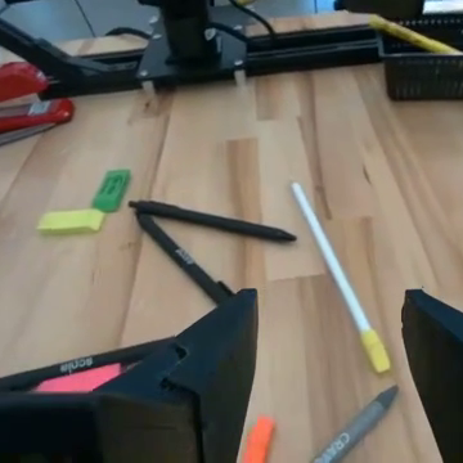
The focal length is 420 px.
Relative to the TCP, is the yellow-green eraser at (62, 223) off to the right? no
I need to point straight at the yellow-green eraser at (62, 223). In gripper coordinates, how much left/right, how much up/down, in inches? You'd move 7.8 in left and 2.1 in down.
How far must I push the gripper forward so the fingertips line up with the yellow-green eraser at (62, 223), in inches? 8.6 in along the approach axis.
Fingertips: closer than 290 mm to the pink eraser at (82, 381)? yes
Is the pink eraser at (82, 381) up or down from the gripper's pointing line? Shift down.
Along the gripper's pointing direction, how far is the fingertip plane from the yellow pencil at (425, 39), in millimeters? 393 mm more.
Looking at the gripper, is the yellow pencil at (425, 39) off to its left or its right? Pretty sure it's right.
